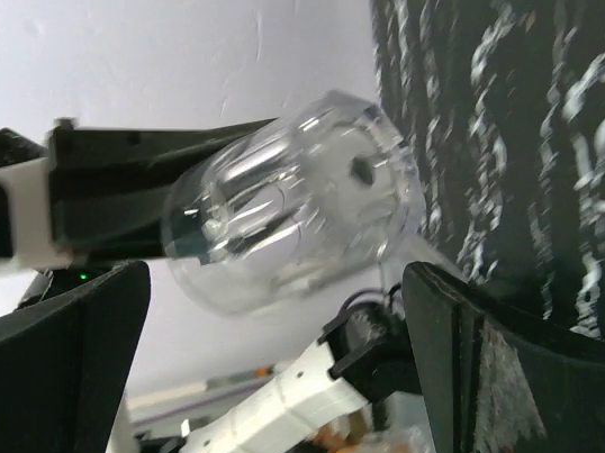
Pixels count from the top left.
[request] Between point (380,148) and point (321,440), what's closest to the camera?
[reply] Point (380,148).
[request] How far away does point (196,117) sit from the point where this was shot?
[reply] ~0.609m.
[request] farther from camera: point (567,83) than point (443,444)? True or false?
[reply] True.
